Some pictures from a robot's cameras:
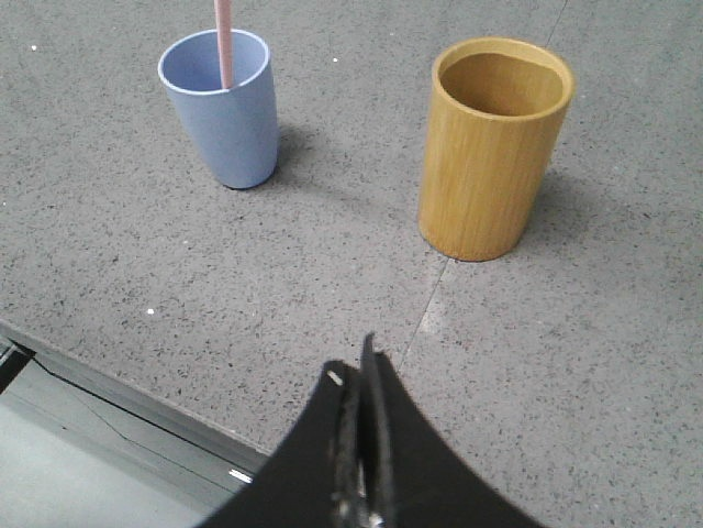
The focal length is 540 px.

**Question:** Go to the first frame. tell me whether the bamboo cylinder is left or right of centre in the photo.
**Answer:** Right

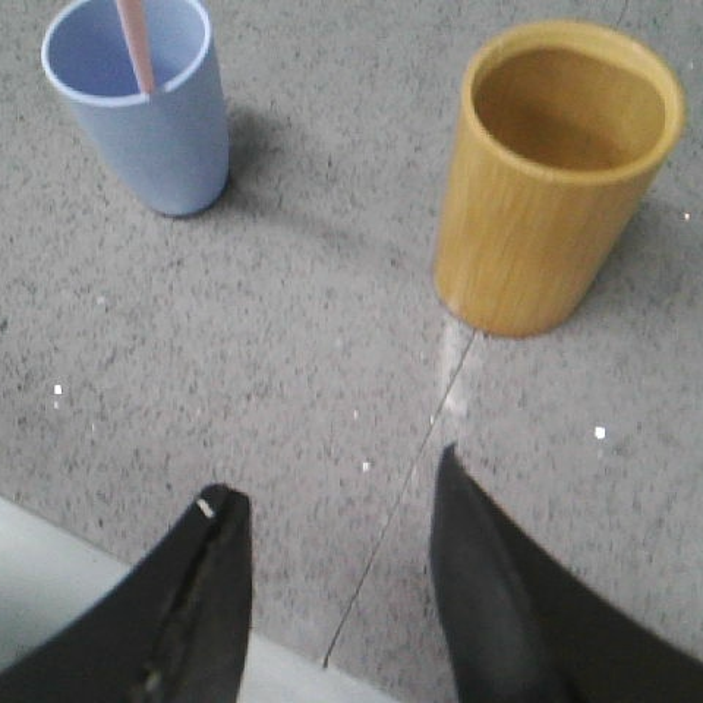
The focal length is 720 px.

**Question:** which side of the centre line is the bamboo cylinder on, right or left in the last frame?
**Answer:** Right

